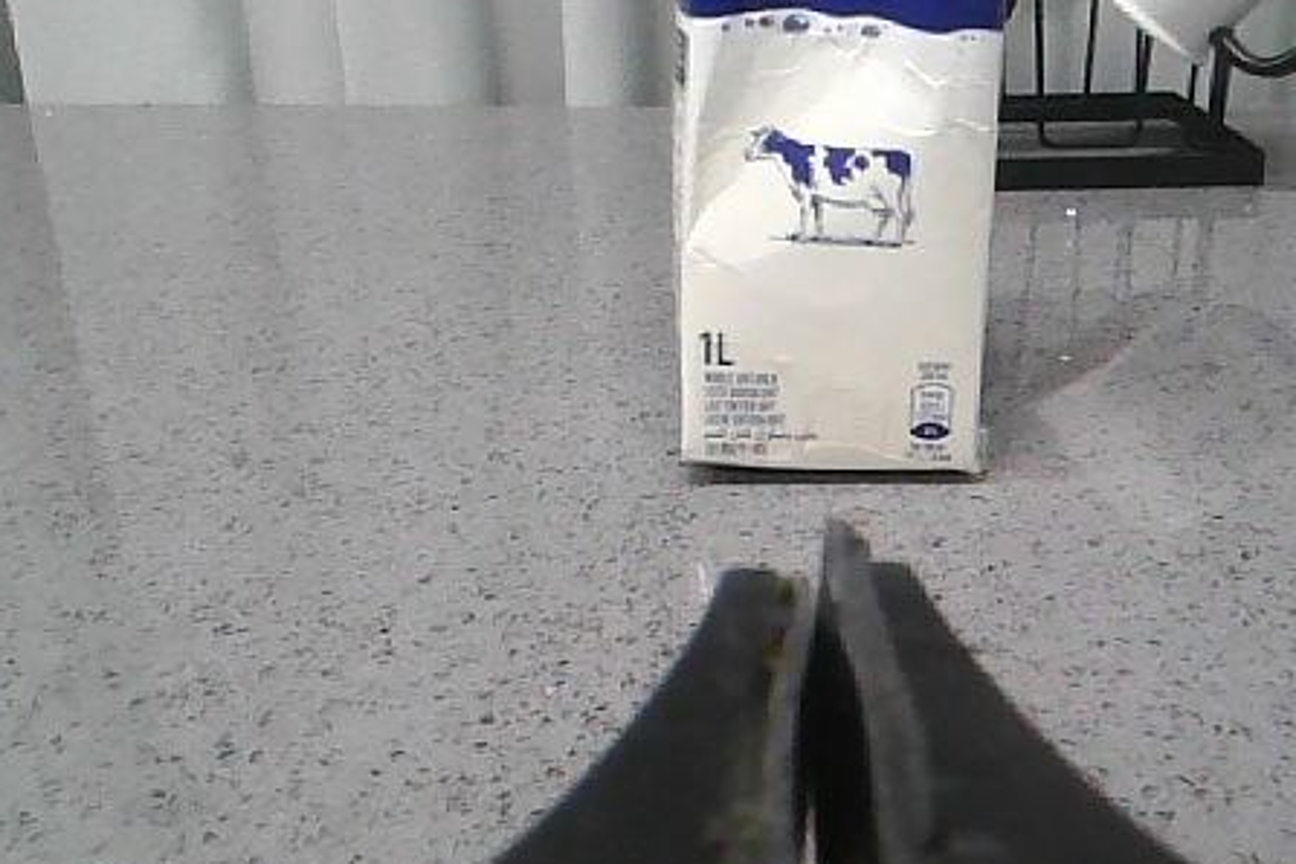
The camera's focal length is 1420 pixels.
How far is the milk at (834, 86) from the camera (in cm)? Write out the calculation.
Real size ≈ 7.3 cm
Opposite edges: (674, 86), (998, 86)
Apparent size = 998 - 674 = 324 px
Distance = focal length * real size / apparent size = 1420 * 7.3 / 324 = 32.0 cm
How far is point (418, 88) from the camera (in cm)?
77.4
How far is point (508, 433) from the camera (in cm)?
38.4
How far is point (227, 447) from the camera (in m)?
0.378
